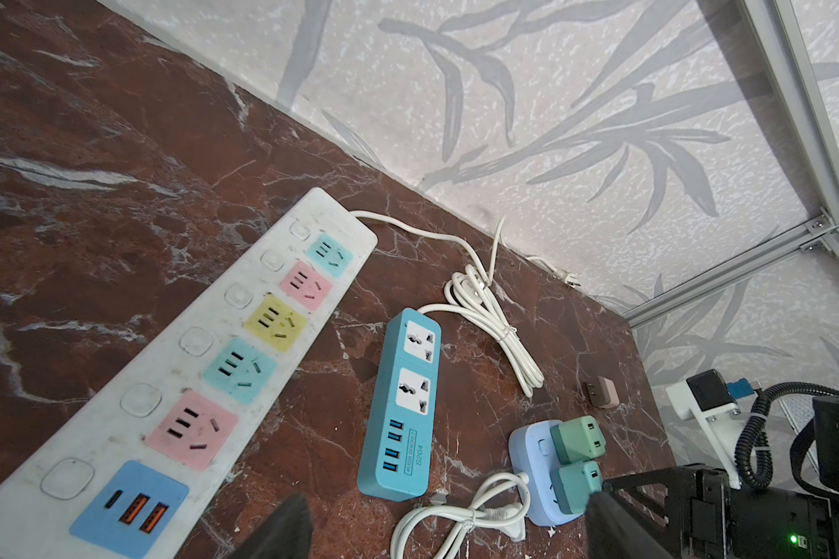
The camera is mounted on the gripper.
Before I do anything, I need to know how wide the blue power strip @ x=392, y=476 is. Answer: Around 5.5 cm.
Order the teal plug @ x=577, y=480 and the long white power strip @ x=92, y=515 by distance to the camera: which is closest? Answer: The long white power strip.
The green plug @ x=577, y=437: how wide? Answer: Around 5.2 cm.
Please tell me how long the blue power strip @ x=392, y=476 is. Answer: Around 16.1 cm.
which one is more distant the blue power strip @ x=392, y=476 or the green plug @ x=577, y=437 Answer: The green plug.
